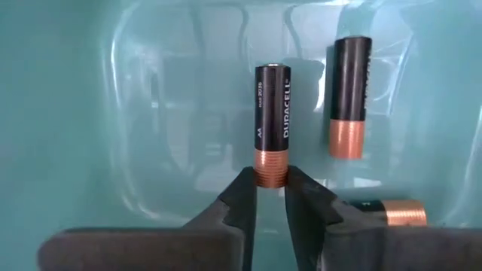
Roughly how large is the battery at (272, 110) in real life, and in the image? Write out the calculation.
True size: about 4.6 cm
Opposite edges: (271, 187), (273, 64)
Size in pixels = sqrt((273 - 271)^2 + (187 - 64)^2) = 123 px
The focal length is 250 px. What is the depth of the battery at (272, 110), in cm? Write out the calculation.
Distance from the camera = focal length * true size / size in pixels = 250 * 4.6 / 123 = 9.3 cm
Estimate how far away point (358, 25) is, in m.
0.101
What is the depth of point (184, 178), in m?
0.126
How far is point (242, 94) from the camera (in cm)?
11.3
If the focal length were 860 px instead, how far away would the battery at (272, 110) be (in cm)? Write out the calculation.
Distance from the camera = focal length * true size / size in pixels = 860 * 4.6 / 123 = 32.2 cm
